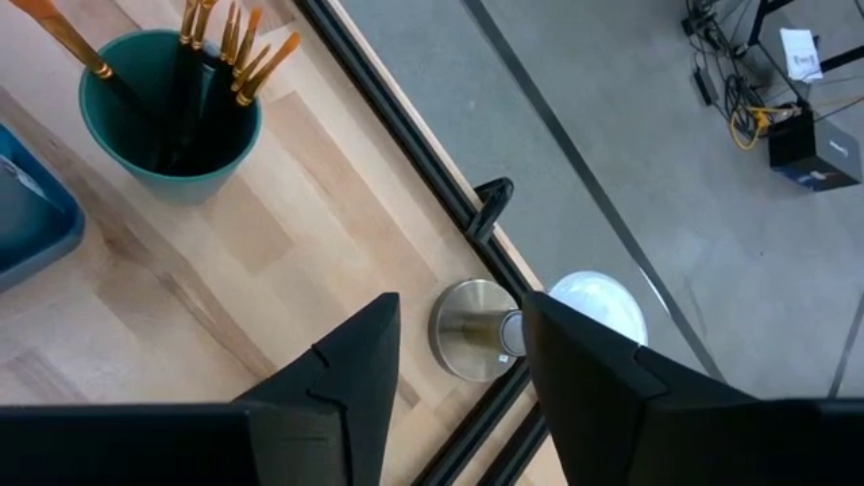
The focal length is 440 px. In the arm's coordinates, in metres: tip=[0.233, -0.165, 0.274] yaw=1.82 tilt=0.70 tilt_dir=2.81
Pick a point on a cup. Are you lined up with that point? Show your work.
Cup: pixel (139, 53)
Where the gripper would land if it went straight down: (297, 326)
Gap right in the image ≈ -0.112 m
Gap up in the image ≈ 0.145 m
Image right, in the arm's axes = (cos(yaw), sin(yaw)) = (cos(1.82), sin(1.82)) = (-0.247, 0.969)
Image up, in the arm's axes = (-sin(yaw), cos(yaw)) = (-0.969, -0.247)
Move = gap right × image right + gap up × image up = -0.112 × (-0.247, 0.969) + 0.145 × (-0.969, -0.247) = (-0.113, -0.144) m
New position = tip + move = (0.233, -0.165) + (-0.113, -0.144) = (0.120, -0.309) m
Distance to move = √((-0.113)² + (-0.144)²) = 0.183 m
Lined up (within 0.02 m)? 0.183 ≥ 0.02, so no
